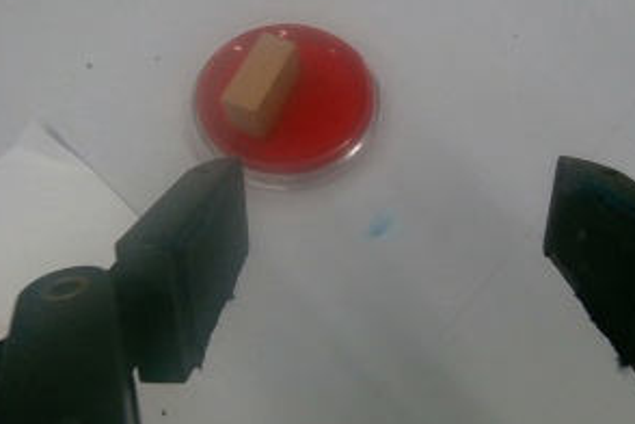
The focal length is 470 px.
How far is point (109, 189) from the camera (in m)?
0.19
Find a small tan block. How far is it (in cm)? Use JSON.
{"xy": [260, 87], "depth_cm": 17.5}
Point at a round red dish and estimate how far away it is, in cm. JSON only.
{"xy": [318, 137], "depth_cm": 19.4}
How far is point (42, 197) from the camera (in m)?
0.19
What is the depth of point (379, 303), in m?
0.18
